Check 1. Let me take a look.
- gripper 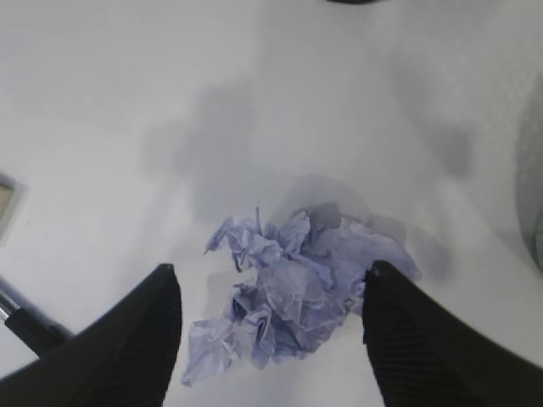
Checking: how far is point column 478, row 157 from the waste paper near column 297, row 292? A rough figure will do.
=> around 115 millimeters
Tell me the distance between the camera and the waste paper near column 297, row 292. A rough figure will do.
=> around 154 millimeters
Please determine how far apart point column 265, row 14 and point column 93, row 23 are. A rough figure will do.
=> around 87 millimeters
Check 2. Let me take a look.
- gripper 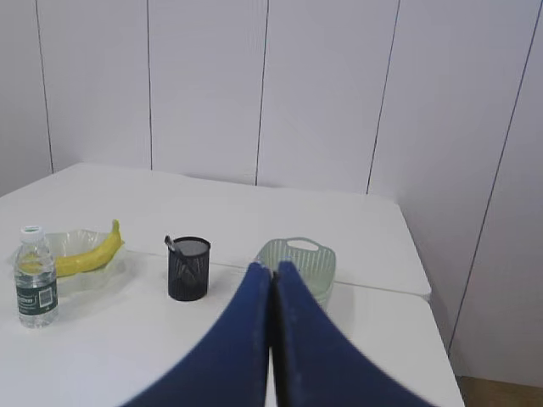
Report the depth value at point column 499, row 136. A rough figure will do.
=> around 1321 millimeters
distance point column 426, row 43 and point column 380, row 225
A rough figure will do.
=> around 567 millimeters
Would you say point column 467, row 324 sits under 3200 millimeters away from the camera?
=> yes
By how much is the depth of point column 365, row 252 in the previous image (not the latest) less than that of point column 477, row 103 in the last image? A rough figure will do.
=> 1129 millimeters
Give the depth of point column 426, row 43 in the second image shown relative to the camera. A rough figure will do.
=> around 1265 millimeters
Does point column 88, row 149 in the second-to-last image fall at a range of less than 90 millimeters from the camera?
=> no
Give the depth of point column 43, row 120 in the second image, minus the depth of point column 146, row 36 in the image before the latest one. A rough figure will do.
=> 1378 millimeters
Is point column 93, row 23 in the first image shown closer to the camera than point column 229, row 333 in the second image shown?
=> no
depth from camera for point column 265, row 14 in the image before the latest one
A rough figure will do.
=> around 209 millimeters
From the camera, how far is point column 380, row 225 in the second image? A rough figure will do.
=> around 1234 millimeters
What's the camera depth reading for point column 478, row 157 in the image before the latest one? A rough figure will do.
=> around 201 millimeters
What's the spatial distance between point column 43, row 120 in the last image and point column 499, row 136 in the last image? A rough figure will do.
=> around 1604 millimeters
